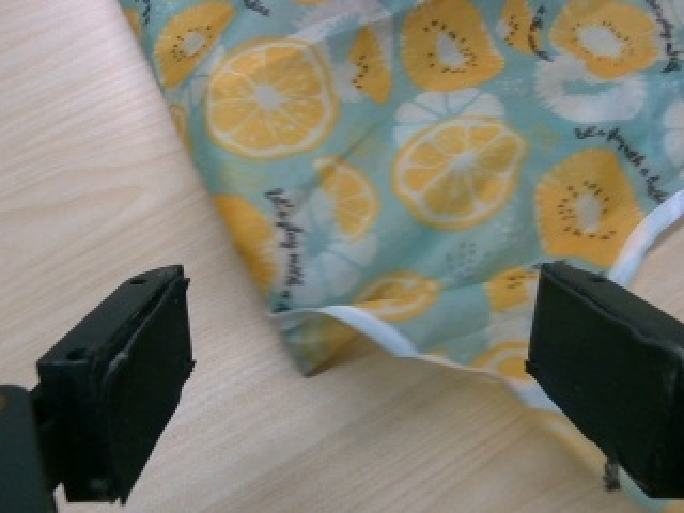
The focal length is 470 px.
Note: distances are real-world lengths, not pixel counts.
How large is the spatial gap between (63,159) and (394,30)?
0.16m

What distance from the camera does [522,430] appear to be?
0.534 feet

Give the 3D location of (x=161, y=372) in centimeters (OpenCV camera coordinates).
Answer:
(-3.3, 2.1, 8.3)

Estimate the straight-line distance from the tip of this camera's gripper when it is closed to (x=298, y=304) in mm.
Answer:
62

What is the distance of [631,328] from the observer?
0.07m

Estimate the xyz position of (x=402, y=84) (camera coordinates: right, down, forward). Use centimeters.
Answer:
(2.7, -7.6, 20.6)

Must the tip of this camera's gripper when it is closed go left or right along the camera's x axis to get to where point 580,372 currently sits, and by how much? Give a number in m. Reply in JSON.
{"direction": "right", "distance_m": 0.038}

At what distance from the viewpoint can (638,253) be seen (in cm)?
18.6

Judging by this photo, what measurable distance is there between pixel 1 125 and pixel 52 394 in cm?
21.5

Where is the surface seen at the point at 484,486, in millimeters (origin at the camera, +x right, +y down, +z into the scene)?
(47, 76, 155)

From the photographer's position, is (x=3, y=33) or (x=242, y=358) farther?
(x=3, y=33)

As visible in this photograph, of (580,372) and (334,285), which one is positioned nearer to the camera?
(580,372)

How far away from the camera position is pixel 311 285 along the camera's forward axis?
172 millimetres

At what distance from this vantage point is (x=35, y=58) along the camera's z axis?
0.24 metres

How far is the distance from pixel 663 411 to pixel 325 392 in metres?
0.12

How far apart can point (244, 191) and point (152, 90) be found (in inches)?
3.63

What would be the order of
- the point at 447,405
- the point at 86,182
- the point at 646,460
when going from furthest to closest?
the point at 86,182 → the point at 447,405 → the point at 646,460

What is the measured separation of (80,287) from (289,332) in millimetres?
88

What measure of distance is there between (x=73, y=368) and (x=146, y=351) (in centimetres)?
1.4

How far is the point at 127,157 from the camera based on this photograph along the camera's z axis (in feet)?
0.69

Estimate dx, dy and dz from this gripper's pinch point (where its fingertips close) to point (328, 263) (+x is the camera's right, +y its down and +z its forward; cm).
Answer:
(-1.1, -0.5, 6.0)

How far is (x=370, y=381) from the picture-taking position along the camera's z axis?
170 mm

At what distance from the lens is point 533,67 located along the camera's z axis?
0.22 meters

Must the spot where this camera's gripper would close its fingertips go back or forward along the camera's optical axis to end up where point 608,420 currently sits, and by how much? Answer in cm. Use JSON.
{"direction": "back", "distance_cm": 3.5}

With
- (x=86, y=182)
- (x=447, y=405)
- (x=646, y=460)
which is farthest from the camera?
(x=86, y=182)

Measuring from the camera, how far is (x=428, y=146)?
0.644 ft

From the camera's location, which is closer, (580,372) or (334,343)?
(580,372)
